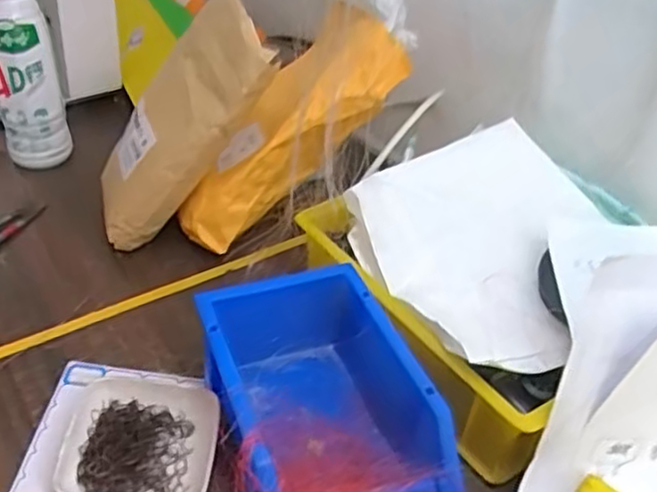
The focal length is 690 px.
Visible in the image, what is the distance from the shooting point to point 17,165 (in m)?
0.706

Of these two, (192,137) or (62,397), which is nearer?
(62,397)

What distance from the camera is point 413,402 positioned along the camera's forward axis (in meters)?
0.438

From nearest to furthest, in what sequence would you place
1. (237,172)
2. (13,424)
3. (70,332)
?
(13,424)
(70,332)
(237,172)

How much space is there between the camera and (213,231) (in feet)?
1.975

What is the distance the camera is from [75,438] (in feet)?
1.439

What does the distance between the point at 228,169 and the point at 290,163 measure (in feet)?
0.186

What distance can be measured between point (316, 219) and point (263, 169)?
2.69 inches

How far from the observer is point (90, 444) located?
442 mm

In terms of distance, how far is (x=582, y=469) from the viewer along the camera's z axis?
44.2 centimetres

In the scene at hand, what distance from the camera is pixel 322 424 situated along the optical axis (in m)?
0.487

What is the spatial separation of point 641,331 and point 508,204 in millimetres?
165

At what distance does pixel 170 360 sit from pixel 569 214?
319 millimetres

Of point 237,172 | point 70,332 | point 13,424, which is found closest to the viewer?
point 13,424

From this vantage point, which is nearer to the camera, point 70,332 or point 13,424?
point 13,424

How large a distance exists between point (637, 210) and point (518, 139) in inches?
4.00

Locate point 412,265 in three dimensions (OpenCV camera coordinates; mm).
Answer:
(60, 14, 513)

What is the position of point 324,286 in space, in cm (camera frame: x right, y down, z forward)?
(-0.3, 2.9, 49.9)

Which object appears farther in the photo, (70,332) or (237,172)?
(237,172)

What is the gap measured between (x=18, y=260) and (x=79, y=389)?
0.170 meters

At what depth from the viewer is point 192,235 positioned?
0.621 metres

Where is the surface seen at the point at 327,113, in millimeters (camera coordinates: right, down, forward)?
(-2, -109, 579)

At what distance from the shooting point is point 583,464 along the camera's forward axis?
0.442 m
